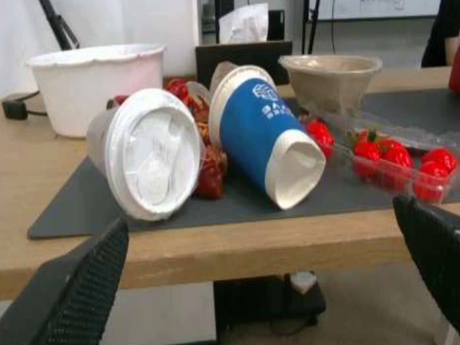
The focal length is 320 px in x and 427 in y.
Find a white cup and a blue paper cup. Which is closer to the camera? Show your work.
White cup: pixel (143, 142), depth ≈ 25.0 cm
Blue paper cup: pixel (255, 125), depth ≈ 29.4 cm
Compare the depths: 25.0 < 29.4
Closer to the camera: white cup
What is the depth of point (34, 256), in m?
0.25
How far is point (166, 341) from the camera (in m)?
1.09
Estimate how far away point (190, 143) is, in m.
0.28
